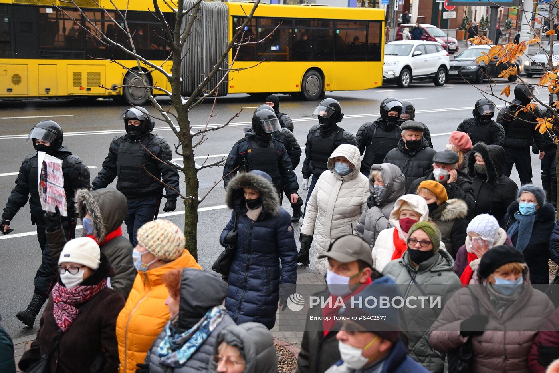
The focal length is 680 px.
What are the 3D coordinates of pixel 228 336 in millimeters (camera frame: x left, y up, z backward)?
(240, -712, -3217)

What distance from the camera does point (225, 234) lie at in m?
5.38

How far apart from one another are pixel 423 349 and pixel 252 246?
161 cm

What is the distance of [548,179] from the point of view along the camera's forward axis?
11211 mm

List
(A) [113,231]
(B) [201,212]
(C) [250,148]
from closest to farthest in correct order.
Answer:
(A) [113,231], (C) [250,148], (B) [201,212]

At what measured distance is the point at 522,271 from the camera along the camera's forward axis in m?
3.98

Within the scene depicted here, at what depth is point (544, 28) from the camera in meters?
7.96

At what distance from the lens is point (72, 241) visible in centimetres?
417

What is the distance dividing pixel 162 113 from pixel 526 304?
2.93 metres

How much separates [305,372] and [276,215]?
5.69ft

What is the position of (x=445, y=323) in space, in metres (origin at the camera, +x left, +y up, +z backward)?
(-0.97, -0.80, -3.96)

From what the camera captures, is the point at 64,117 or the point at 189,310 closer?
the point at 189,310

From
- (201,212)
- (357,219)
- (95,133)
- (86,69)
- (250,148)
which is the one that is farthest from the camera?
(86,69)

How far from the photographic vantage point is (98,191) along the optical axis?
18.0 ft

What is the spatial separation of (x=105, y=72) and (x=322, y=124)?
41.3 feet

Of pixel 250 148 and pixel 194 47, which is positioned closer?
pixel 250 148

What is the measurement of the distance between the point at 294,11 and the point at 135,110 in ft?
53.7

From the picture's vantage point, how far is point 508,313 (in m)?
3.88

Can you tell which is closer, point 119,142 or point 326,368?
point 326,368

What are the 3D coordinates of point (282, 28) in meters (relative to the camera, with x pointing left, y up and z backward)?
(-0.09, 5.23, -22.48)

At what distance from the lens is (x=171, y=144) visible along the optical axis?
1490 cm

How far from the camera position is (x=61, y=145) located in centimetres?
702

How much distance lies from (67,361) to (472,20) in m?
62.4
